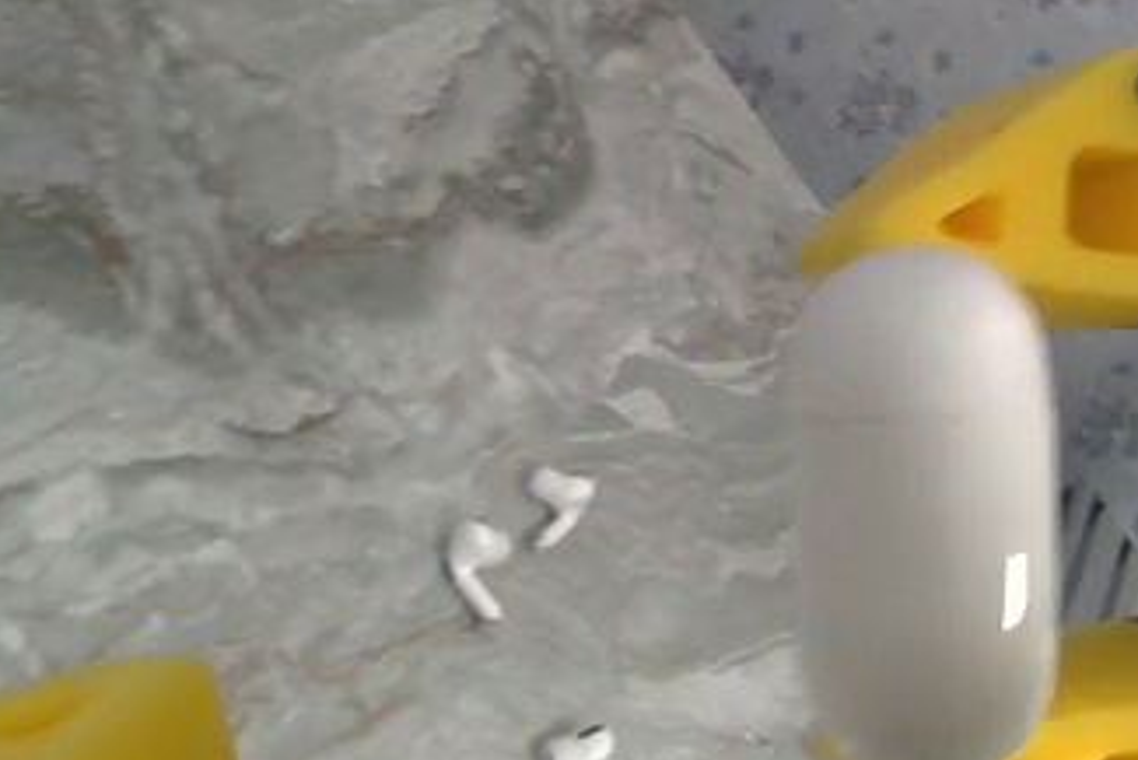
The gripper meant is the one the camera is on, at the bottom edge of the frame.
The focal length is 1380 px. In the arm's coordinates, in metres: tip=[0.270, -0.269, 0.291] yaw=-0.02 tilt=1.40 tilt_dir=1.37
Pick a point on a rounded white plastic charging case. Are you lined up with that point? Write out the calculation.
Rounded white plastic charging case: at (922, 516)
Where the gripper would land, going straight down: below the picture
Error right in the picture: about 0.009 m
Error up in the picture: about 0.018 m
Picture right, in the arm's axes = (cos(yaw), sin(yaw)) = (cos(-0.02), sin(-0.02)) = (1.000, -0.020)
Picture up, in the arm's axes = (-sin(yaw), cos(yaw)) = (0.020, 1.000)
Move = error right * picture right + error up * picture up = 0.009 * (1.000, -0.020) + 0.018 * (0.020, 1.000) = (0.009, 0.018) m
New position = tip + move = (0.270, -0.269) + (0.009, 0.018) = (0.279, -0.251) m
Distance to move = sqrt(0.009^2 + 0.018^2) = 0.02012 m
Lined up (within 0.02 m)? 0.02012 >= 0.02, so no
